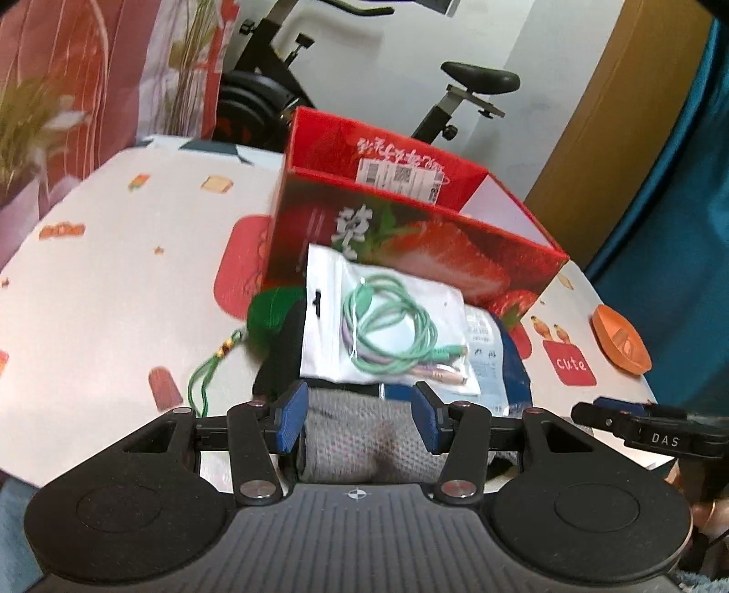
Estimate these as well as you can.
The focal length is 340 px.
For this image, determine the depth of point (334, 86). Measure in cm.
105.7 centimeters
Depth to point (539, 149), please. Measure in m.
0.796 meters
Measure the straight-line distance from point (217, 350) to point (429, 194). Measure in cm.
38.4 centimeters
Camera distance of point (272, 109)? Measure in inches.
33.4 inches
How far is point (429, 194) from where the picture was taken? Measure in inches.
19.3 inches
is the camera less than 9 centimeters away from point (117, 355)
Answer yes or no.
No
